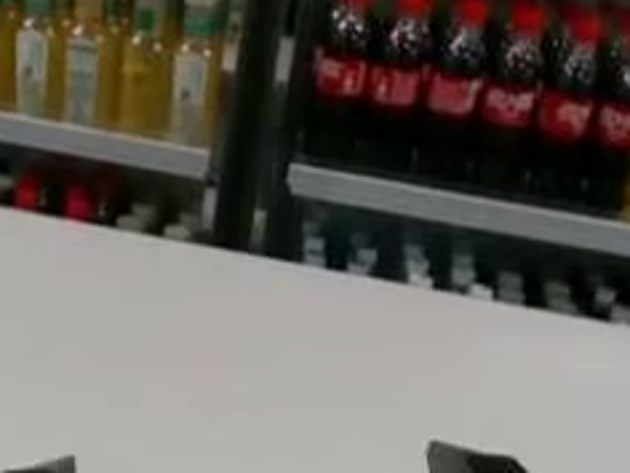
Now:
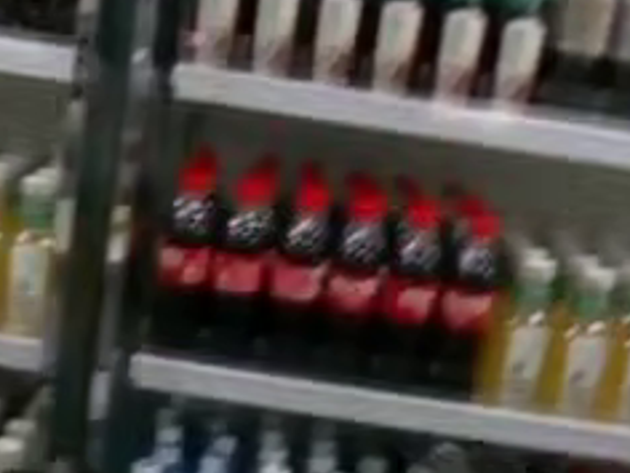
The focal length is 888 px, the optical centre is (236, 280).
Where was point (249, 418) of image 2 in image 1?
[392, 230]
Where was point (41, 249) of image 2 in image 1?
[202, 60]
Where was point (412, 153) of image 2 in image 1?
out of view
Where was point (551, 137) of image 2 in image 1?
out of view
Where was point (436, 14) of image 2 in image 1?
out of view
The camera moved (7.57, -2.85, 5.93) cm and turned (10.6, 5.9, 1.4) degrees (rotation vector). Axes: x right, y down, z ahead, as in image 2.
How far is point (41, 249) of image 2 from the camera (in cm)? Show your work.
Same point in image 1: (202, 60)
Lens distortion: small
Without the rotation = (202, 60) rotated by (-10.6, -5.9, -1.4) degrees = (108, 229)
Disparity in x = 108 − 41 = 67 px
Pixels from centre = 108 − 236 = -128 px
Depth = (focal length × move right − pixels from centre × move ahead) / disparity = (888 × 7.57 − (-128) × 5.93) / 67 = (6722.16 − (-759.04)) / 67 = 7481.2 / 67 = 111.7 cm
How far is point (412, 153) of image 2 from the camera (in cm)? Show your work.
Same point in image 1: out of view, so can't triangulate
Depth ≈ 132.1 cm
